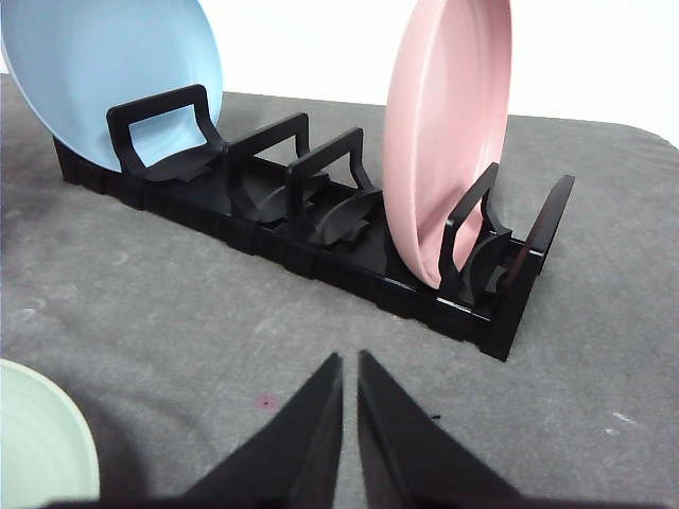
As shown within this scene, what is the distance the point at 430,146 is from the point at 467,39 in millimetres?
75

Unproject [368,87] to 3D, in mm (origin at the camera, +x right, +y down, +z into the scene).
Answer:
(28, -237, 689)

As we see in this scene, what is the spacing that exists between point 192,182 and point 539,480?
1.140 ft

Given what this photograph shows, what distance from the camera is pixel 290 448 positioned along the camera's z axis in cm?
7.9

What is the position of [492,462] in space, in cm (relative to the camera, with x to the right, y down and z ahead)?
(7.0, 10.2, 23.4)

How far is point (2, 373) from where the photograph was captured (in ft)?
0.742

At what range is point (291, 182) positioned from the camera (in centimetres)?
32.1

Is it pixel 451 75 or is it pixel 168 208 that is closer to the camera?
pixel 451 75

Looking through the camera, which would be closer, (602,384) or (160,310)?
(602,384)

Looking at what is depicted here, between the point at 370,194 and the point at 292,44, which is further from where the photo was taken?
the point at 292,44

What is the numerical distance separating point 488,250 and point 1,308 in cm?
31.8

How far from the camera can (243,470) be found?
2.88 inches

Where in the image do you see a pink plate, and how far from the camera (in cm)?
(446, 138), 35.2 cm

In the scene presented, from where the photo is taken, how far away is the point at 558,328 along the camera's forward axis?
0.320m

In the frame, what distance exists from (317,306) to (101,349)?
0.129 metres

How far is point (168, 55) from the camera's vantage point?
0.458 meters

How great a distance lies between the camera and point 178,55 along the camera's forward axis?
465mm

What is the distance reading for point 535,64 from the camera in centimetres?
65.8
